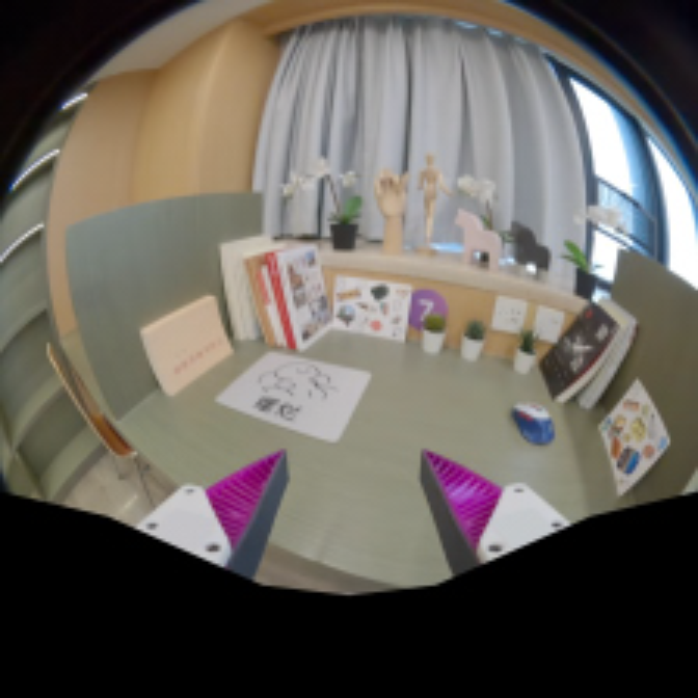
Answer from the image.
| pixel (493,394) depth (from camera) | 0.517 meters |
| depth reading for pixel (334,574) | 0.240 meters |
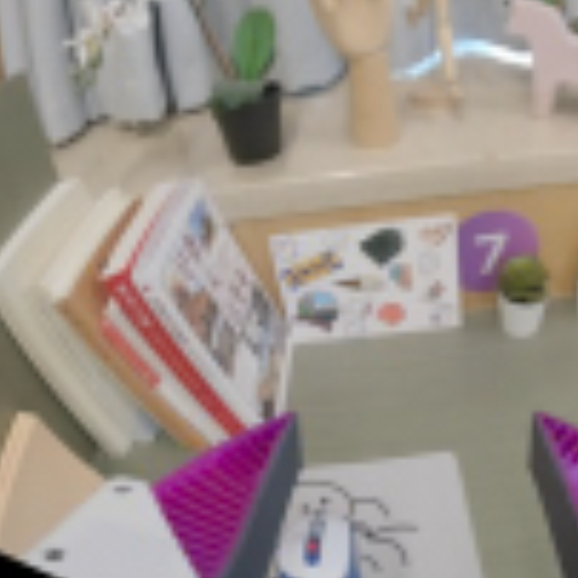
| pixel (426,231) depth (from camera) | 0.537 meters |
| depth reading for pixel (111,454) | 0.554 meters |
